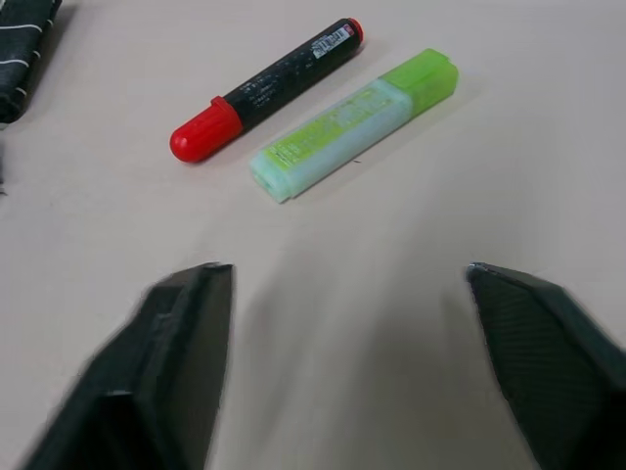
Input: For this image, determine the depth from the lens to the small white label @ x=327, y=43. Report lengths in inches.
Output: 7.6 in.
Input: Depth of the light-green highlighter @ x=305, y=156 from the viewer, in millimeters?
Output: That's 156 mm.
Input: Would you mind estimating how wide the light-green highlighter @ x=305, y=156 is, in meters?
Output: That'd be about 0.023 m.
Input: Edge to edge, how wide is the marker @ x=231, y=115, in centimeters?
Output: The marker @ x=231, y=115: about 1.8 cm.
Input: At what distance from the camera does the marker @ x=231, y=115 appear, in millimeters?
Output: The depth is 173 mm.
